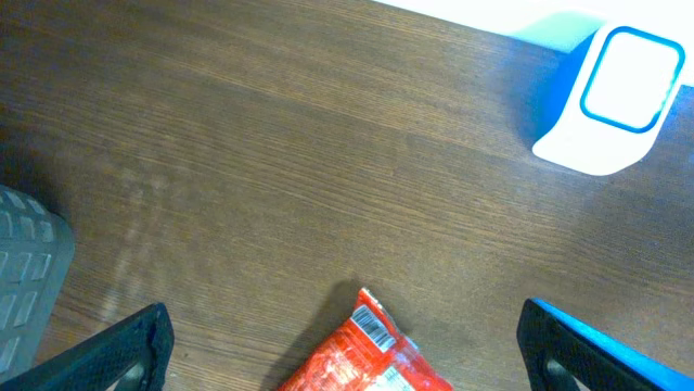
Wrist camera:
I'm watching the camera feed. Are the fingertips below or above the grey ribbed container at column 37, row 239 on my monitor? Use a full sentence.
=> The fingertips appear below the grey ribbed container at column 37, row 239 in the camera image.
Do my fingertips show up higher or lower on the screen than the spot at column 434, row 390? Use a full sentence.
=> In the image, the fingertips appear higher than the spot at column 434, row 390.
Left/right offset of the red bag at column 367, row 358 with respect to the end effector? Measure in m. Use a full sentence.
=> The side-to-side move that centers the gripper on the red bag at column 367, row 358 is 0.016 meters right.
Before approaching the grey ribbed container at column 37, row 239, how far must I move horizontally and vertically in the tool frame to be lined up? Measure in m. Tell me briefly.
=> Shift 0.255 meters left and 0.085 meters down.
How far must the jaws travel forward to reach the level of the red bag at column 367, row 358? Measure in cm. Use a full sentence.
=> Only counting the approach direction, the red bag at column 367, row 358 is forward of the fingertip plane by 13.6 centimeters.
